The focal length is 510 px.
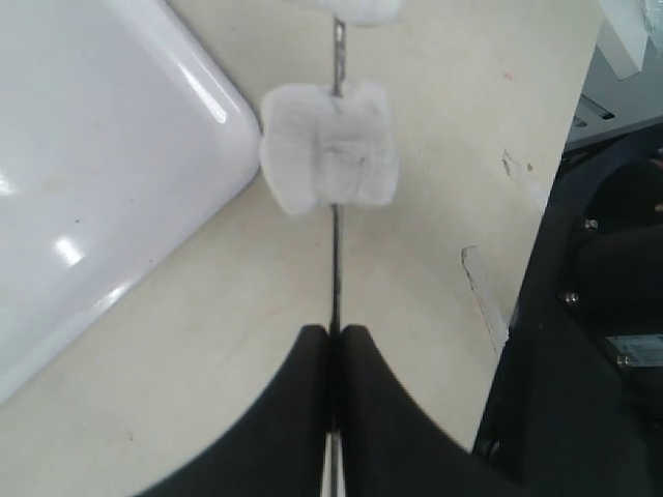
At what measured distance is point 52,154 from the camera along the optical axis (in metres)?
0.201

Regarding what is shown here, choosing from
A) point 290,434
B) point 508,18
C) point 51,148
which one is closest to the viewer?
point 290,434

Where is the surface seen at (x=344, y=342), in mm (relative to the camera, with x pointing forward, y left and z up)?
(104, -3, -24)

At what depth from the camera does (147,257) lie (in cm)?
20.8

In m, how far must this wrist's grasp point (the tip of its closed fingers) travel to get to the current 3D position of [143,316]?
0.117

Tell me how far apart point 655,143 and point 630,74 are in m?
2.837

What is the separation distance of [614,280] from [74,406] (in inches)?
12.74

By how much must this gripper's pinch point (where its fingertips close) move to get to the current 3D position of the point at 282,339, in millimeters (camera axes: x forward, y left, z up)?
(123, 24, -22)

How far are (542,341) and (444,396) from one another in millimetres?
88

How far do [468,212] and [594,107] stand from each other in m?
1.391

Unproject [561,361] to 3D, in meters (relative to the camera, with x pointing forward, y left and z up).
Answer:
(0.347, -0.156, -0.092)

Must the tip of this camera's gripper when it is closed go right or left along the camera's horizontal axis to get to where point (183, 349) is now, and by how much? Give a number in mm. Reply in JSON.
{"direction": "left", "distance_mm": 63}

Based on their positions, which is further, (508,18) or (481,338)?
(508,18)

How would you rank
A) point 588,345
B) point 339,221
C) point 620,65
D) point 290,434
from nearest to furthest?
point 290,434 → point 339,221 → point 588,345 → point 620,65

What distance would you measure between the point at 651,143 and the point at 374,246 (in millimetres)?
3295

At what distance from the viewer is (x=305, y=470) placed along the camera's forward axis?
0.063 m

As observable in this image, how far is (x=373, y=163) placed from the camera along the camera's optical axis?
108 millimetres

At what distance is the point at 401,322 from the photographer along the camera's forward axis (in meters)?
0.292

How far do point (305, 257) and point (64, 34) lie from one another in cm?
14.6

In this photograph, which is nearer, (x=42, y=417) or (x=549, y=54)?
(x=42, y=417)

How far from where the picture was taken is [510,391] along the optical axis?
33.4cm

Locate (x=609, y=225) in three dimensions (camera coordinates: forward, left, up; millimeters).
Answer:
(393, -213, 0)

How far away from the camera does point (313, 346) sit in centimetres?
10.2

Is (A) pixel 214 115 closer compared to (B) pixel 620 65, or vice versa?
(A) pixel 214 115

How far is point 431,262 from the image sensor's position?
321 millimetres

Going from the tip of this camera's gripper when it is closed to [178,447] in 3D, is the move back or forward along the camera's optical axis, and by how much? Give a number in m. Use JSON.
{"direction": "forward", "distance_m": 0.083}

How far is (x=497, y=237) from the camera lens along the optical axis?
0.372 meters
